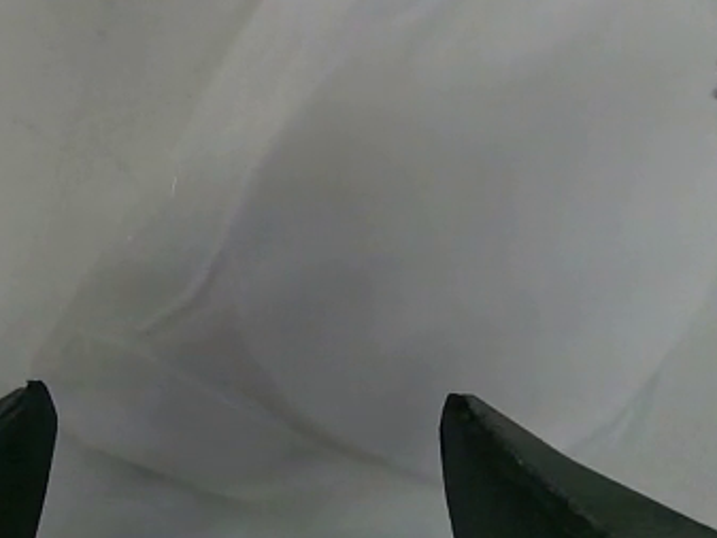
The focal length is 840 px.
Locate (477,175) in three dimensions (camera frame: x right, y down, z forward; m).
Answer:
(0.032, -0.026, 0.235)

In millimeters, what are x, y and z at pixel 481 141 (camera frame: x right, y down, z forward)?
(33, -35, 235)

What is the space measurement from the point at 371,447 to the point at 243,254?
0.211 feet

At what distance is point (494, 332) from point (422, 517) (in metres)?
0.056

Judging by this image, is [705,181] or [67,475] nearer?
[67,475]

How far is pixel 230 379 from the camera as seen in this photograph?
0.688ft

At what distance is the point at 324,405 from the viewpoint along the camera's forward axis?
221 mm

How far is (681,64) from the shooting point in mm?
261

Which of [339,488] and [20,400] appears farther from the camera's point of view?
[339,488]

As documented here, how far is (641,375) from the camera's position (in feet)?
0.863

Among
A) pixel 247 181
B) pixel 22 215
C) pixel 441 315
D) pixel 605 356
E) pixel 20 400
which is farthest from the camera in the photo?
pixel 605 356

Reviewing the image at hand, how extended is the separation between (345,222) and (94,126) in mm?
68

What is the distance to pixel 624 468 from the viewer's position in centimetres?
26.3

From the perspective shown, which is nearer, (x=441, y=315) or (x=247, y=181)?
(x=247, y=181)

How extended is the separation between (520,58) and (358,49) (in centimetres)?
4.9

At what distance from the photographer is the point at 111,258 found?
19.6 cm

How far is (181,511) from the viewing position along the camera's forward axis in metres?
0.207

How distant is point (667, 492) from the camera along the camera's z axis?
0.271 meters

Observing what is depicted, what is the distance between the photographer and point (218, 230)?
206mm

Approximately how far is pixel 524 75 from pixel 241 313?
104mm

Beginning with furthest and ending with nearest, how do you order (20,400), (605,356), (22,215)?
(605,356), (22,215), (20,400)

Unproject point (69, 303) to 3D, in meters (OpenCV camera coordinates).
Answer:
(-0.069, 0.008, 0.192)
